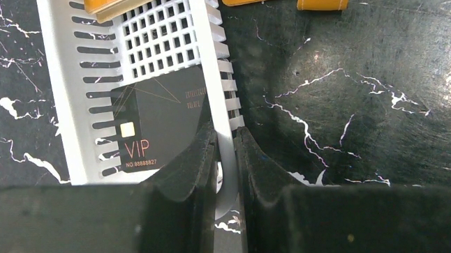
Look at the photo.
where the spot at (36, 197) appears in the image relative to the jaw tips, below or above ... below
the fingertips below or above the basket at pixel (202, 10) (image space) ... below
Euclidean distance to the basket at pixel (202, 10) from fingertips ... 59 millimetres
